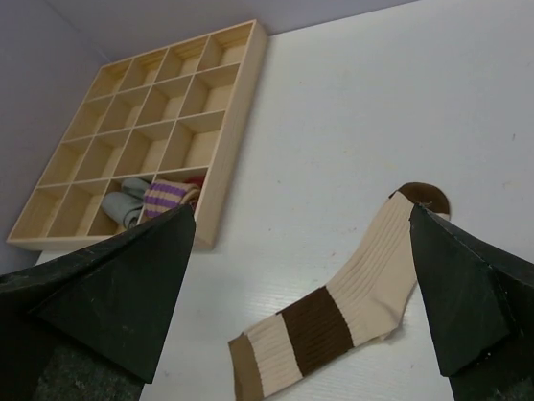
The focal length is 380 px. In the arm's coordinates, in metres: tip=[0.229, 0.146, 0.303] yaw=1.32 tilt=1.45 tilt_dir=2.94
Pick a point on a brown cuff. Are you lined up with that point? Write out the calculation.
Brown cuff: pixel (246, 377)
Where the gripper would land if it went straight down: (432, 332)
Offset right in the picture ~ -0.213 m
Offset up in the picture ~ -0.036 m
Picture right, in the arm's axes = (cos(yaw), sin(yaw)) = (cos(1.32), sin(1.32)) = (0.248, 0.969)
Picture up, in the arm's axes = (-sin(yaw), cos(yaw)) = (-0.969, 0.248)
Move = offset right * picture right + offset up * picture up = -0.213 * (0.248, 0.969) + (-0.036) * (-0.969, 0.248) = (-0.018, -0.215) m
Target = tip + move = (0.229, 0.146) + (-0.018, -0.215) = (0.211, -0.069) m
Length of the move = sqrt((-0.018)**2 + (-0.215)**2) = 0.216 m
Lined up (within 0.02 m)? 0.216 >= 0.02, so no
